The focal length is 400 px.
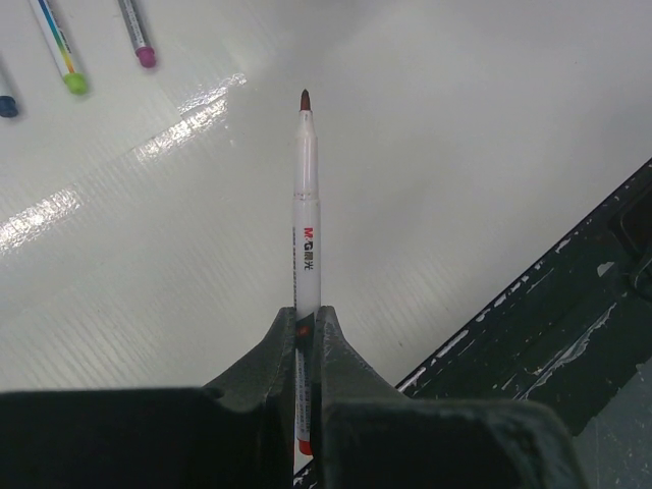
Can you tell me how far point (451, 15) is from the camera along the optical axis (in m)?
0.292

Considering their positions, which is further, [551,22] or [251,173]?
[551,22]

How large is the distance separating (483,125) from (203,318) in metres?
0.236

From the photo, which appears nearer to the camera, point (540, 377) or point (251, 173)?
point (251, 173)

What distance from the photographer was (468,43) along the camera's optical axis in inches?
11.55

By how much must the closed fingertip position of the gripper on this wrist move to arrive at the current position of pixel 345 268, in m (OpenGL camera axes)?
(0.018, 0.012, -0.106)

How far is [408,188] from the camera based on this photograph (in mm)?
270

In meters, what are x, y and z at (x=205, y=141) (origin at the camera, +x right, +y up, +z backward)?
(-0.077, 0.065, -0.241)

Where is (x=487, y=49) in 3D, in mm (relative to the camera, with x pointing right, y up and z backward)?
(118, 150, -297)

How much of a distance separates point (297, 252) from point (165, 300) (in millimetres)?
121

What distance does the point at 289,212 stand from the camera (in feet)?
0.817

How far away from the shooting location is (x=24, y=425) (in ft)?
0.107

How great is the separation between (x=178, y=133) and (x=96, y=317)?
0.115 m

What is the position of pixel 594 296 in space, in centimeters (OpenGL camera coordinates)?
(19.8, -3.7, -29.4)

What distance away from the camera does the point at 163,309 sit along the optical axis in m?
0.226

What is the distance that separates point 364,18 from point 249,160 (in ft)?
0.433

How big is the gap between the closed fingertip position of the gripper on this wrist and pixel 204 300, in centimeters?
10.7

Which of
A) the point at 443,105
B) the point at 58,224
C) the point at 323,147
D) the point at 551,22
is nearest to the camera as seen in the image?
the point at 58,224

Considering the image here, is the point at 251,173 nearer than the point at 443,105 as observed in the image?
Yes

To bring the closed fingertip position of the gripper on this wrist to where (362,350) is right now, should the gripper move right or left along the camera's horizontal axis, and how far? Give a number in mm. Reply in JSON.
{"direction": "right", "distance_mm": 28}

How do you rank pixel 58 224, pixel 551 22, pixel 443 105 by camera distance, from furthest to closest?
pixel 551 22 > pixel 443 105 > pixel 58 224

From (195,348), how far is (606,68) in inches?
15.05

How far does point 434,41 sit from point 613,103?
0.541 feet

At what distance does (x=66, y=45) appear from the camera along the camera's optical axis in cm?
22.2

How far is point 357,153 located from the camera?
0.865 ft

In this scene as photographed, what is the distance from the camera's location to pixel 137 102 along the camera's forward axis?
233mm

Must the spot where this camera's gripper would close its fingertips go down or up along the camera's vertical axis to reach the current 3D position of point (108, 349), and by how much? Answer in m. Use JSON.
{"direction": "down", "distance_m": 0.031}
